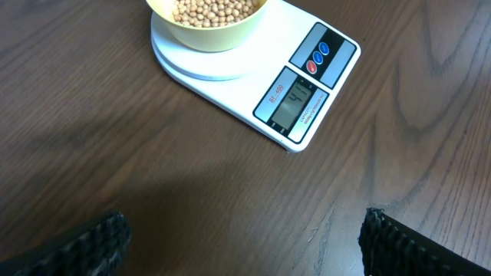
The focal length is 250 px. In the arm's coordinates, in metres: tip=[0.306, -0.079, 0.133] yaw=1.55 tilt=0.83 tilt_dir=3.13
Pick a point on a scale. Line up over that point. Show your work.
Scale: at (273, 80)
Where the gripper would land: (246, 232)
Gap right in the image ≈ 0.026 m
Gap up in the image ≈ 0.146 m
Image right, in the arm's axes = (cos(yaw), sin(yaw)) = (cos(1.55), sin(1.55)) = (0.021, 1.000)
Image up, in the arm's axes = (-sin(yaw), cos(yaw)) = (-1.000, 0.021)
Move = gap right · image right + gap up · image up = 0.026 · (0.021, 1.000) + 0.146 · (-1.000, 0.021) = (-0.145, 0.029) m
Goal = tip + move = (0.306, -0.079) + (-0.145, 0.029) = (0.161, -0.050) m
Length of the move = √((-0.145)² + 0.029²) = 0.148 m
Already lined up (within 0.02 m)? 0.148 ≥ 0.02, so no
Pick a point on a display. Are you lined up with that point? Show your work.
Display: at (299, 95)
Where the gripper would land: (246, 232)
Gap right in the image ≈ 0.053 m
Gap up in the image ≈ 0.131 m
Image right, in the arm's axes = (cos(yaw), sin(yaw)) = (cos(1.55), sin(1.55)) = (0.021, 1.000)
Image up, in the arm's axes = (-sin(yaw), cos(yaw)) = (-1.000, 0.021)
Move = gap right · image right + gap up · image up = 0.053 · (0.021, 1.000) + 0.131 · (-1.000, 0.021) = (-0.130, 0.056) m
Goal = tip + move = (0.306, -0.079) + (-0.130, 0.056) = (0.176, -0.023) m
Length of the move = √((-0.130)² + 0.056²) = 0.142 m
Lined up (within 0.02 m)? 0.142 ≥ 0.02, so no
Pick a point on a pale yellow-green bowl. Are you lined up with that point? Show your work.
Pale yellow-green bowl: at (209, 39)
Where the gripper would land: (246, 232)
Gap right in the image ≈ -0.033 m
Gap up in the image ≈ 0.155 m
Image right, in the arm's axes = (cos(yaw), sin(yaw)) = (cos(1.55), sin(1.55)) = (0.021, 1.000)
Image up, in the arm's axes = (-sin(yaw), cos(yaw)) = (-1.000, 0.021)
Move = gap right · image right + gap up · image up = -0.033 · (0.021, 1.000) + 0.155 · (-1.000, 0.021) = (-0.156, -0.030) m
Goal = tip + move = (0.306, -0.079) + (-0.156, -0.030) = (0.150, -0.109) m
Length of the move = √((-0.156)² + (-0.030)²) = 0.159 m
Lined up (within 0.02 m)? 0.159 ≥ 0.02, so no
